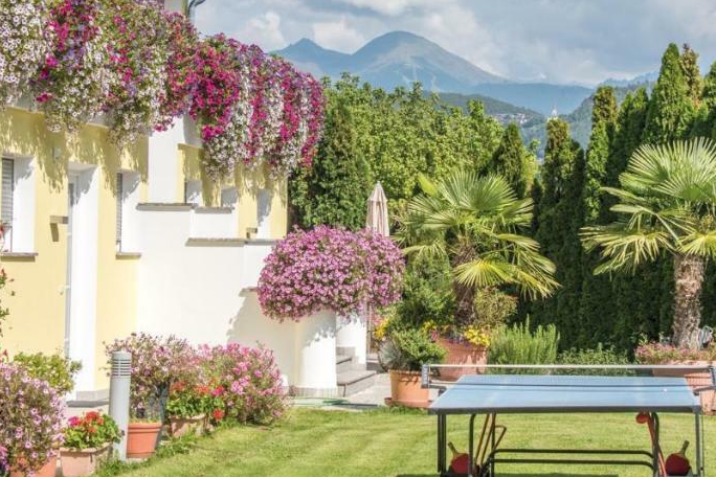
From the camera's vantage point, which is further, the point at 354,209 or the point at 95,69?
the point at 354,209

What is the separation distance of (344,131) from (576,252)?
18.0ft

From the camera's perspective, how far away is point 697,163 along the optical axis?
19659 millimetres

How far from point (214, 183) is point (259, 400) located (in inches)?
299

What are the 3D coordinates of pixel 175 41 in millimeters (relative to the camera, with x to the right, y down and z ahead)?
(-2414, -2610, 18016)

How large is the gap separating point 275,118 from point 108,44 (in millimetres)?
8059

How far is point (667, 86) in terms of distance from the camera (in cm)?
2442

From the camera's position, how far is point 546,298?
2684cm

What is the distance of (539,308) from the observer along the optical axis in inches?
1062

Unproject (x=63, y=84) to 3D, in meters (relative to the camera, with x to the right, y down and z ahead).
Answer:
(-3.04, -1.60, 14.14)

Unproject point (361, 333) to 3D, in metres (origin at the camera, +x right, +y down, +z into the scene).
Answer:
(0.07, 1.66, 24.15)

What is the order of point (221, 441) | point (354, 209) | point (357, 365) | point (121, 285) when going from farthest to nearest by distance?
point (354, 209)
point (357, 365)
point (121, 285)
point (221, 441)

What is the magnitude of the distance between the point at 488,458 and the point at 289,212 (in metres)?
18.2

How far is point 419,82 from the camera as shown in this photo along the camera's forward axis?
38.2 meters

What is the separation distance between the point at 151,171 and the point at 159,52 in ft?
8.44

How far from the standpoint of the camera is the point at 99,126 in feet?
53.5

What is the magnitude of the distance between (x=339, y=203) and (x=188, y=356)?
1376 centimetres

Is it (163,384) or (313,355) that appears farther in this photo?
(313,355)

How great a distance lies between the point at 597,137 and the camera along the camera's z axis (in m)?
26.0

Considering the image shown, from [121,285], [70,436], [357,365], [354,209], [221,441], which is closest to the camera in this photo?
[70,436]

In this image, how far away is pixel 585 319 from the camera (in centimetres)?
2588

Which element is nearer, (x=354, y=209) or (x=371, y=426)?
(x=371, y=426)

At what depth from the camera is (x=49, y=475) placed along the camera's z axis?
11008 mm
